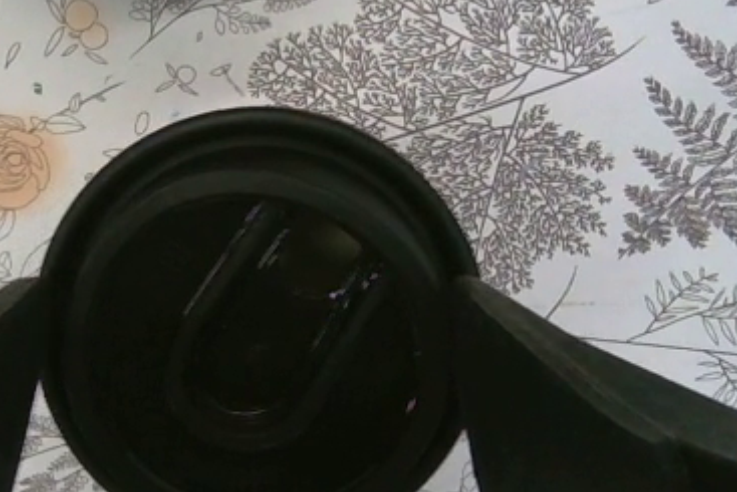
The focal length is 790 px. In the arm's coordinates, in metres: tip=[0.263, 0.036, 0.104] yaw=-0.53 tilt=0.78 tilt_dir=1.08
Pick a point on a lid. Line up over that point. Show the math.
Lid: at (250, 270)
Going straight down, the gripper lands at: (246, 299)
Error right in the picture ≈ 0.001 m
Error up in the picture ≈ 0.006 m
Picture right, in the arm's axes = (cos(yaw), sin(yaw)) = (cos(-0.53), sin(-0.53)) = (0.863, -0.506)
Picture up, in the arm's axes = (-sin(yaw), cos(yaw)) = (0.506, 0.863)
Move = error right × picture right + error up × picture up = 0.001 × (0.863, -0.506) + 0.006 × (0.506, 0.863) = (0.004, 0.005) m
Goal = tip + move = (0.263, 0.036) + (0.004, 0.005) = (0.267, 0.041) m
Distance to move = √(0.004² + 0.005²) = 0.006 m
Lined up to begin with (within 0.02 m)? 0.006 < 0.02, so yes
